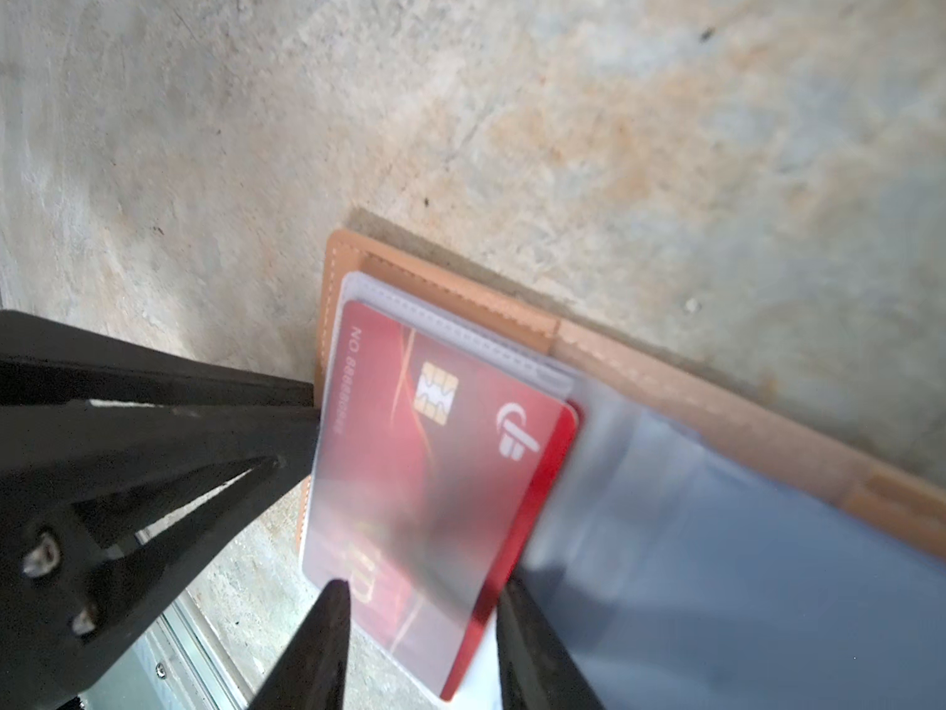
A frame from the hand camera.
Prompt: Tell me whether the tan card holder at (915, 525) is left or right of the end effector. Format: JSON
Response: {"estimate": "right"}

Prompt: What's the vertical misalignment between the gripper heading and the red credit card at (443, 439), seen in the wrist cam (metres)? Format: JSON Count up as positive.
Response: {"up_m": 0.031}

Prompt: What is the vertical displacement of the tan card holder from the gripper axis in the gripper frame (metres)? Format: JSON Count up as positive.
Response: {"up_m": 0.045}

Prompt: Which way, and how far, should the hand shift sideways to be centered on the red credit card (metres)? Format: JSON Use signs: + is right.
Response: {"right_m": 0.007}

